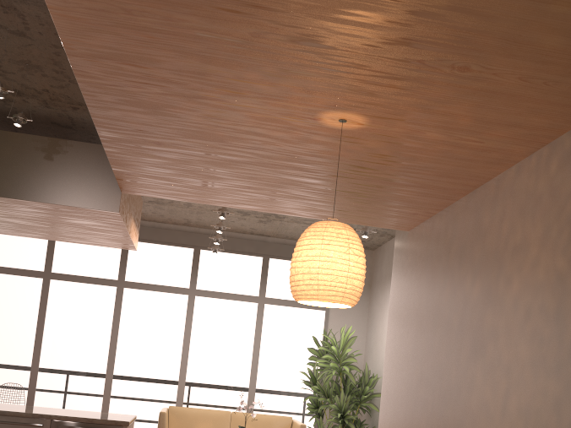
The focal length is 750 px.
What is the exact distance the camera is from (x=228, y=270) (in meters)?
11.0

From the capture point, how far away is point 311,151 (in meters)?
4.84

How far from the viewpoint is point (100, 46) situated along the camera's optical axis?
363cm

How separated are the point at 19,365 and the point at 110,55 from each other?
7796 millimetres

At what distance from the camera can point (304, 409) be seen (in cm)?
1073

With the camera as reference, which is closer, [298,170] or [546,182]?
[546,182]

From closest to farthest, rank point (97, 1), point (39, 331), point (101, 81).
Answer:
point (97, 1) → point (101, 81) → point (39, 331)

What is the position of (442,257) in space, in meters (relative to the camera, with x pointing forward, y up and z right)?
(5.77, -0.33, 1.22)

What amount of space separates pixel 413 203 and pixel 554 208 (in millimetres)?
1913

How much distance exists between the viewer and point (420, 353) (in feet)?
19.6

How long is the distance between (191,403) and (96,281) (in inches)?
86.8

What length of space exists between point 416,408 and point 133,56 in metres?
3.60

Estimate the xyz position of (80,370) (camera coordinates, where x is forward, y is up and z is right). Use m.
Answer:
(10.47, -2.21, -2.90)

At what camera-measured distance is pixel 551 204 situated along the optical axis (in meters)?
4.05

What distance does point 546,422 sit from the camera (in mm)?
3681

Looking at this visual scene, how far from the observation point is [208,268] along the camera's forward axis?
10982 mm

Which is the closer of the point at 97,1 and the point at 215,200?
the point at 97,1

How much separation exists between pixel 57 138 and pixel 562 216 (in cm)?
443

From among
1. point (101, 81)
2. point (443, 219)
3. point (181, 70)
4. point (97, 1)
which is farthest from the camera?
point (443, 219)

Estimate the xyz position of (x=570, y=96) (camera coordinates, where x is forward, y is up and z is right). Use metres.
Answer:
(3.56, 0.55, 1.34)

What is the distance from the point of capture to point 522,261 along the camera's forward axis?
14.1 feet

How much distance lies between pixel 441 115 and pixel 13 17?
2754 mm

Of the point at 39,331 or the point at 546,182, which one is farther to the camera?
the point at 39,331
